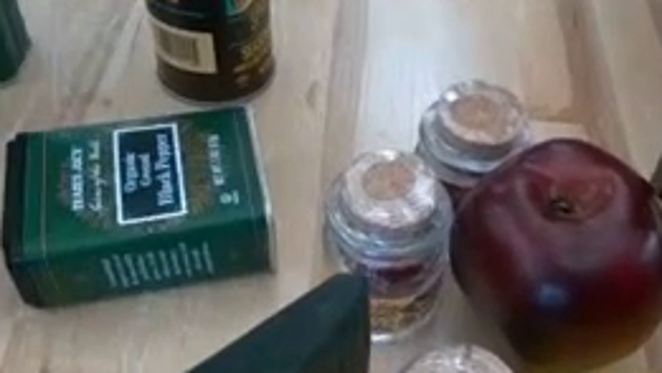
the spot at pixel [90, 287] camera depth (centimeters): 28.3
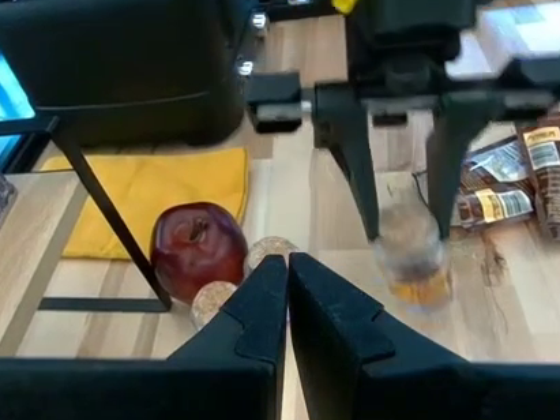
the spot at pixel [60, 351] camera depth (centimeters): 31.8
